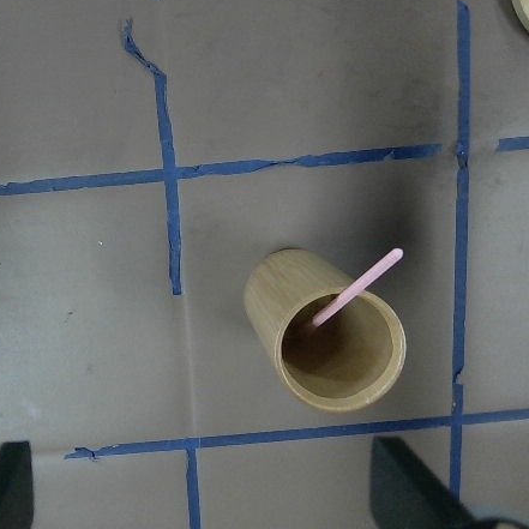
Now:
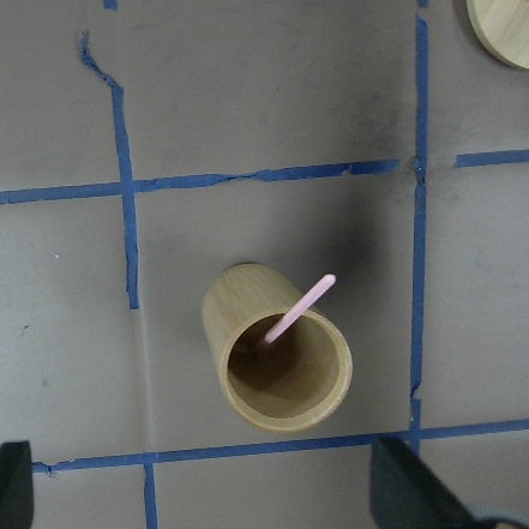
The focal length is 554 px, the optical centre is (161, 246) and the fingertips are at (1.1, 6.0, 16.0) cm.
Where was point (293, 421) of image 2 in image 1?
[346, 401]
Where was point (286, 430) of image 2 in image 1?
[339, 410]
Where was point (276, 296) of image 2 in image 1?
[328, 278]
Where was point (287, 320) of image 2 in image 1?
[341, 301]
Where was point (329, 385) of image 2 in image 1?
[381, 366]
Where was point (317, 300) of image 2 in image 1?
[376, 279]
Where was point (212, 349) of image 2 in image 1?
[261, 332]
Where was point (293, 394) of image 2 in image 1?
[343, 375]
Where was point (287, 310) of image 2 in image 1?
[342, 290]
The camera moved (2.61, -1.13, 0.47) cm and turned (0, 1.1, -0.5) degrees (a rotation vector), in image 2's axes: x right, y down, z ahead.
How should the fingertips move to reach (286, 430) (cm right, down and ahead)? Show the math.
In image 1: (339, 410)
Lens distortion: small
Without the rotation = (339, 410) rotated by (0, -1.1, 0.5) degrees = (326, 411)
Shift in x = 326 − 286 = 40 px
Pixels from centre = 326 − 161 = 165 px
Depth = (focal length × move right − pixels from centre × move ahead) / shift = (554 × 2.61 − 165 × 0.47) / 40 = (1445.94 − 77.55) / 40 = 1368.39 / 40 = 34.2 cm
Right of the camera = (x − centre x) × depth / focal length = (286 − 161) × 34.2 / 554 = 7.7 cm
Down from the camera = (y − centre y) × depth / focal length = (430 − 246) × 34.2 / 554 = 11.4 cm
From the fingertips = (right, down, depth) − fingertips = (7.7, 11.4, 34.2) − (1.1, 6.0, 16.0) = (6.6, 5.4, 18.2) cm
Would the fingertips close on that exact spot? no
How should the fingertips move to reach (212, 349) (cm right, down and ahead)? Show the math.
In image 1: (261, 332)
Lens distortion: small
Without the rotation = (261, 332) rotated by (0, -1.1, 0.5) degrees = (249, 333)
Shift in x = 249 − 212 = 37 px
Pixels from centre = 249 − 161 = 88 px
Depth = (focal length × move right − pixels from centre × move ahead) / shift = (554 × 2.61 − 88 × 0.47) / 37 = (1445.94 − 41.36) / 37 = 1404.58 / 37 = 38.0 cm
Right of the camera = (x − centre x) × depth / focal length = (212 − 161) × 38.0 / 554 = 3.5 cm
Down from the camera = (y − centre y) × depth / focal length = (349 − 246) × 38.0 / 554 = 7.1 cm
From the fingertips = (right, down, depth) − fingertips = (3.5, 7.1, 38.0) − (1.1, 6.0, 16.0) = (2.4, 1.1, 22.0) cm
Would the fingertips close on that exact spot? no
